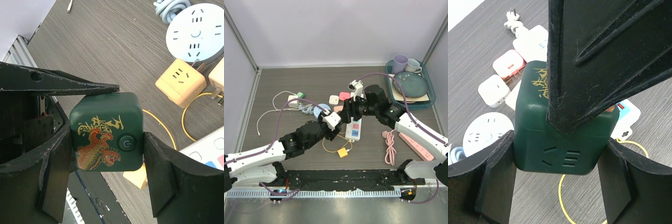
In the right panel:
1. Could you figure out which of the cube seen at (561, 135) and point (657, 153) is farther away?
point (657, 153)
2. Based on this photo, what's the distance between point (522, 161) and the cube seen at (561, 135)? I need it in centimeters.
3.4 cm
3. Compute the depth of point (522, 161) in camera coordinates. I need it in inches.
4.5 in
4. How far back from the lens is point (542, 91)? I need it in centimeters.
9.7 cm
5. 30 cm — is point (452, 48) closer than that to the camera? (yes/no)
no
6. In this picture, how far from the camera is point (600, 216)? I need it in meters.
0.274 m
